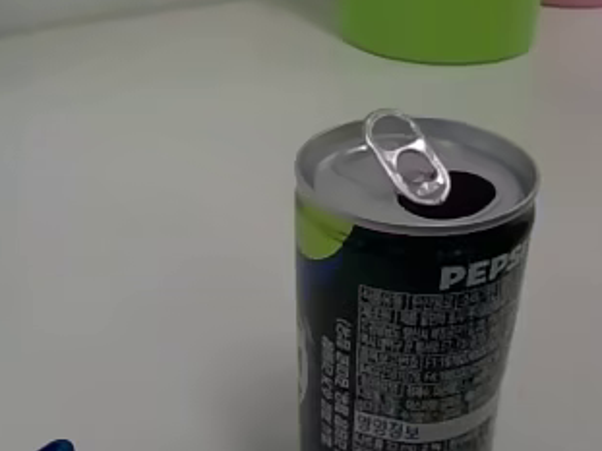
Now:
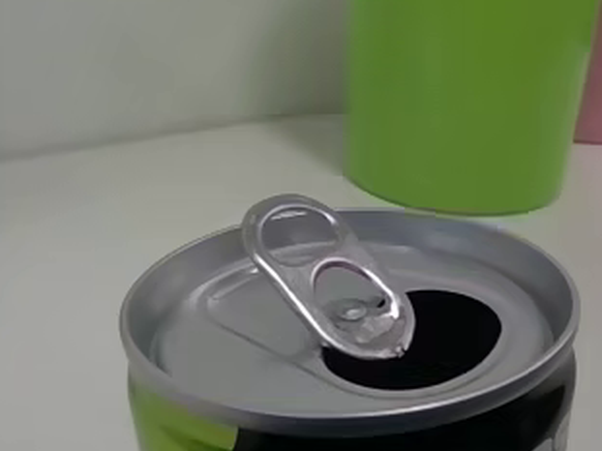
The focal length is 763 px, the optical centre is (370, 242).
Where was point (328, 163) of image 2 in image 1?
[320, 30]
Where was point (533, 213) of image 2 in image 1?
[502, 67]
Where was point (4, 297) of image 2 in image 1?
[45, 134]
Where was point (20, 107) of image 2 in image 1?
out of view
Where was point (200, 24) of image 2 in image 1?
out of view
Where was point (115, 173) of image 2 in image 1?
[130, 41]
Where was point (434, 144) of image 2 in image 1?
[412, 3]
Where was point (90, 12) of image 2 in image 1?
out of view
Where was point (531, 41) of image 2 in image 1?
out of view
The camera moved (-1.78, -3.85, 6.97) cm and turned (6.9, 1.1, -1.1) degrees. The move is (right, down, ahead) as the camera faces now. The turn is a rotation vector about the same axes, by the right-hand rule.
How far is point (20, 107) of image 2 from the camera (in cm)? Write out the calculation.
Same point in image 1: out of view, so can't triangulate
Depth by eye ≈ 49.9 cm
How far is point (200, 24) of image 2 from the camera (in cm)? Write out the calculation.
Same point in image 1: out of view, so can't triangulate
Depth by eye ≈ 54.6 cm
